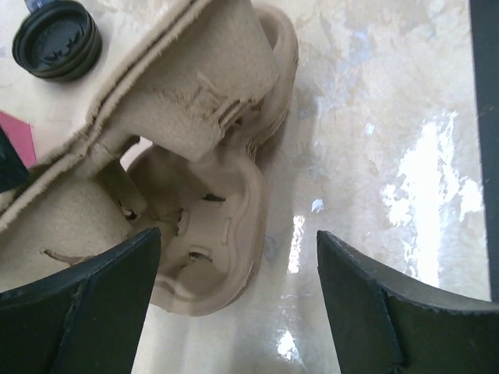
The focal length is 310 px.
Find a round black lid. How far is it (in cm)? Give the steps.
Position in the image: (58, 39)
Endpoints: (26, 18), (93, 65)
Span in the image = √((93 - 26)² + (65 - 18)²) = 82 px
Physical span ≈ 9.4 cm
Distance from the camera = focal length · physical span / span in the image = 310 · 9.4 / 82 = 35.5 cm
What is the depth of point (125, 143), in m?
0.143
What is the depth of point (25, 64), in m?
0.324
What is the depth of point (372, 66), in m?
0.243
